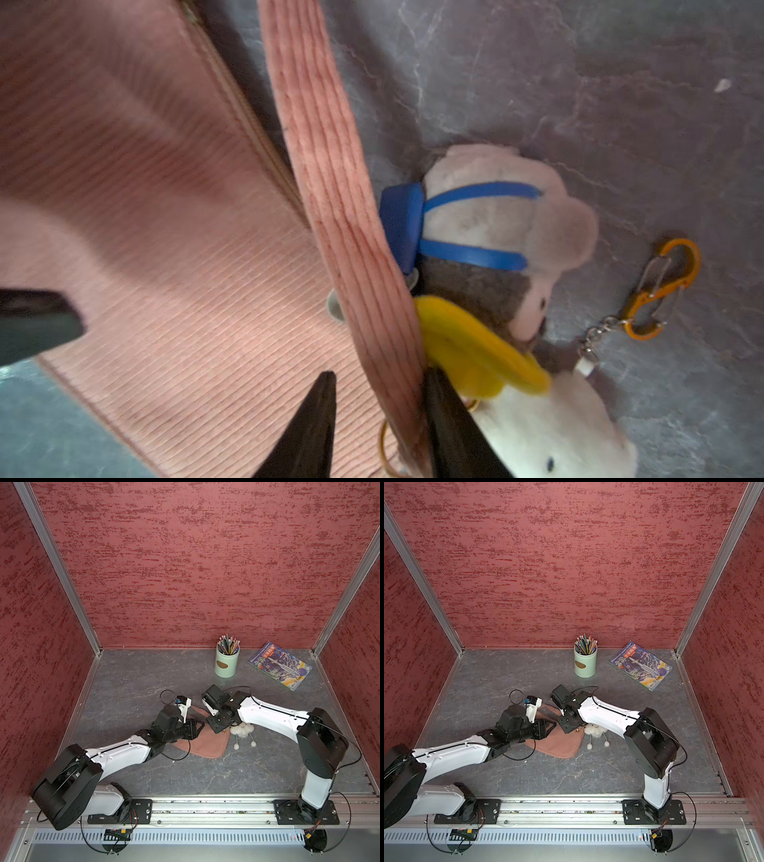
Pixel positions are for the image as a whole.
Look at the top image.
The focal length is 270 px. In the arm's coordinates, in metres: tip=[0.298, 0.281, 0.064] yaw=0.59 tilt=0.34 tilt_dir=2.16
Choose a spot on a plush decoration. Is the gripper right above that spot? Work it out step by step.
Plush decoration: at (495, 256)
Where the gripper would land: (378, 386)
Error right in the image ≈ 0.035 m
Error up in the image ≈ 0.045 m
Image right, in the arm's axes = (cos(yaw), sin(yaw)) = (cos(0.59), sin(0.59)) = (0.831, 0.556)
Image up, in the arm's axes = (-sin(yaw), cos(yaw)) = (-0.556, 0.831)
Move = error right × image right + error up × image up = 0.035 × (0.831, 0.556) + 0.045 × (-0.556, 0.831) = (0.004, 0.057) m
Target = tip + move = (0.298, 0.281) + (0.004, 0.057) = (0.302, 0.338) m
Length of the move = √(0.004² + 0.057²) = 0.057 m
Lined up (within 0.02 m)? 0.057 ≥ 0.02, so no
